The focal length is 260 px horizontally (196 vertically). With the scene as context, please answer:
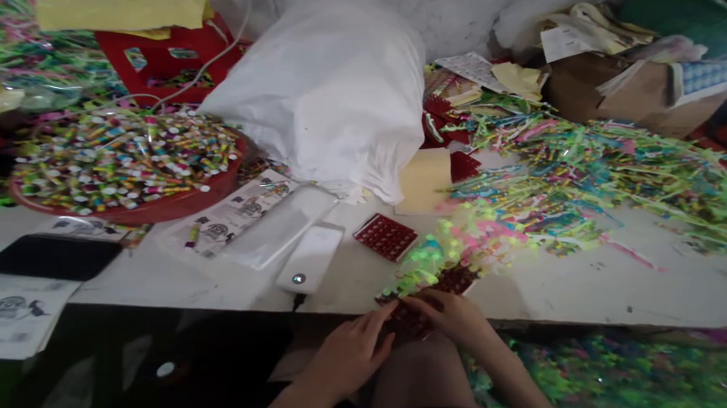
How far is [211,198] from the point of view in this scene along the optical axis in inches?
22.97

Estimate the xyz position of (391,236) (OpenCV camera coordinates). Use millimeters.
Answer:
(58, 86, 550)

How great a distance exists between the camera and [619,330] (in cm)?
85.0

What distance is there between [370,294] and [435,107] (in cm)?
74.2

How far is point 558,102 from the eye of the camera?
2.644 feet

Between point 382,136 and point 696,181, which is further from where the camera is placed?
point 696,181

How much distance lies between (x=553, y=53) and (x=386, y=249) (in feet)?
2.733

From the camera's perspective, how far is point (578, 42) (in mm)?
585

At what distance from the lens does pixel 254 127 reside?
0.609 meters

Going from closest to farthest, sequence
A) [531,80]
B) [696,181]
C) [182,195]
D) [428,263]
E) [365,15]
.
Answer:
[428,263] < [182,195] < [365,15] < [696,181] < [531,80]

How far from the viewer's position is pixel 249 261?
49.6 cm

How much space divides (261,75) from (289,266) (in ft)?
1.579

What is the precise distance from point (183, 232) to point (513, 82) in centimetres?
112.5

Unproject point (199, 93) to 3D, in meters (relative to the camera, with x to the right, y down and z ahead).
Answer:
(-0.493, -0.446, 0.784)

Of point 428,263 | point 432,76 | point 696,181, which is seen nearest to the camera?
point 428,263

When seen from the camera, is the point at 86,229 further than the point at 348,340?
Yes

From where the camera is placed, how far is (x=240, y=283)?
1.577 ft

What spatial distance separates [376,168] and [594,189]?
0.601 m

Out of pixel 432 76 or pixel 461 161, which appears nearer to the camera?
pixel 461 161

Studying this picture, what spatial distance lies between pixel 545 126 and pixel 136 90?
1171 millimetres

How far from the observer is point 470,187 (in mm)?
650

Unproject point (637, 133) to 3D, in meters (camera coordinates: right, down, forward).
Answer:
(0.767, -0.258, 0.653)

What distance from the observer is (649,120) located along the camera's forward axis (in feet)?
2.244
